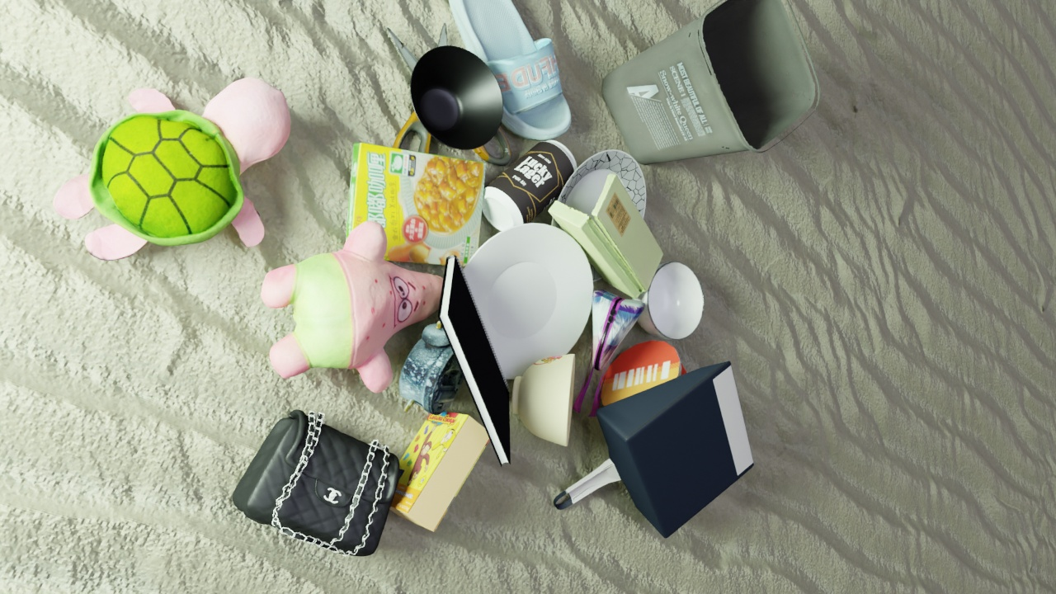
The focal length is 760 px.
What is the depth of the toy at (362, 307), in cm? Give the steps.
Edge pixels: (260, 293), (441, 293)
Real size ≈ 20.2 cm
Size in the image = 441 - 260 = 181 px
Depth = focal length · real size / size in the image = 760 · 20.2 / 181 = 84.8 cm
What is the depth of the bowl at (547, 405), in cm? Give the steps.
Edge pixels: (569, 353), (562, 446)
Real size ≈ 11.9 cm
Size in the image = √((569 - 562)² + (446 - 353)²) = 93 px
Depth = focal length · real size / size in the image = 760 · 11.9 / 93 = 97.2 cm
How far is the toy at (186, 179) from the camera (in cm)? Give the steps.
Edge pixels: (54, 207), (284, 96)
Real size ≈ 25.1 cm
Size in the image = √((284 - 54)² + (207 - 96)²) = 255 px
Depth = focal length · real size / size in the image = 760 · 25.1 / 255 = 74.8 cm
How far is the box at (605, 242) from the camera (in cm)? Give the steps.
Edge pixels: (554, 202), (646, 291)
Real size ≈ 17.1 cm
Size in the image = √((646 - 554)² + (291 - 202)²) = 128 px
Depth = focal length · real size / size in the image = 760 · 17.1 / 128 = 101.5 cm
